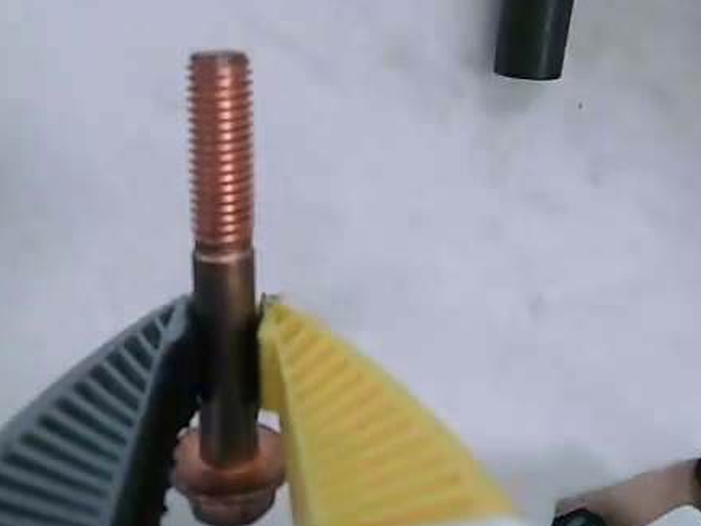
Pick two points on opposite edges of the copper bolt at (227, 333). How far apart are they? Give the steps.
Real size: about 8.0 cm
Opposite edges: (227, 52), (227, 525)
Apparent size = 525 - 52 = 473 px
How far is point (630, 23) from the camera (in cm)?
20.4
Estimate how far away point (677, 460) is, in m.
0.242
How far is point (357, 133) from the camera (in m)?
0.222
